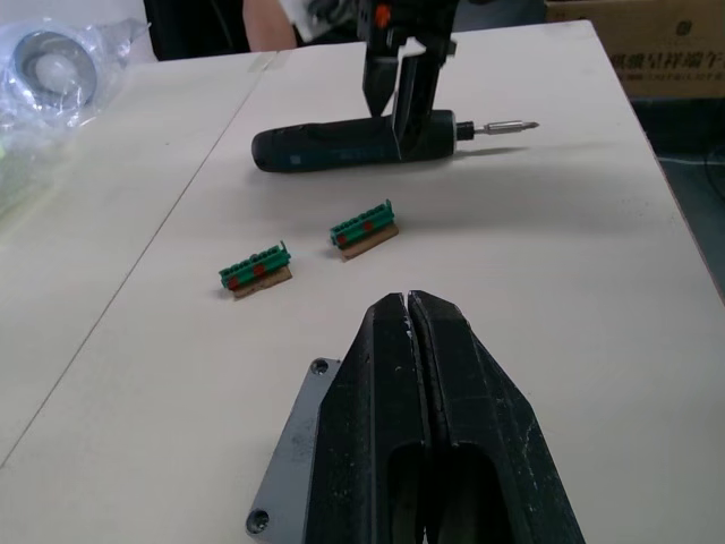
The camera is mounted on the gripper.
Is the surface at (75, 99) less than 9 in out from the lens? No
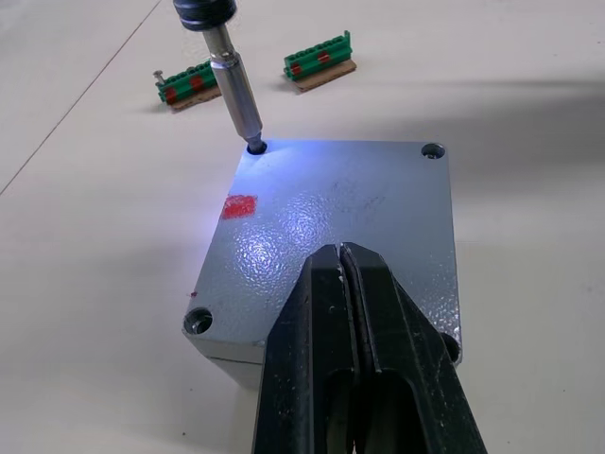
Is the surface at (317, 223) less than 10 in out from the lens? Yes
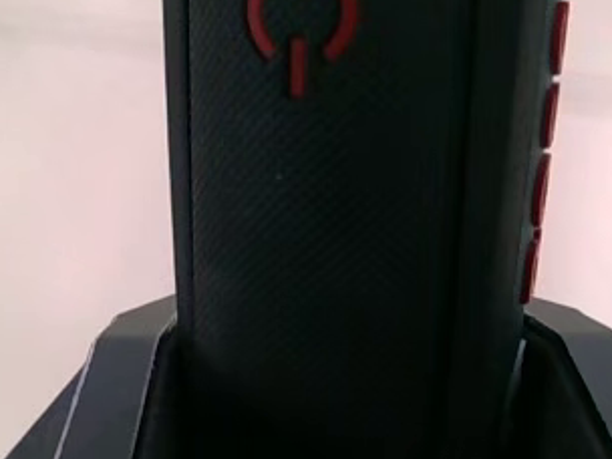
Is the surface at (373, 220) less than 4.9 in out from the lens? Yes
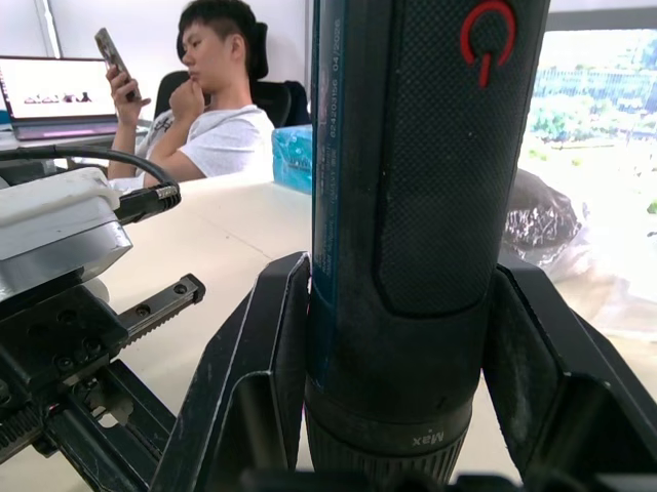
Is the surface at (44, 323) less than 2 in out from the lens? No
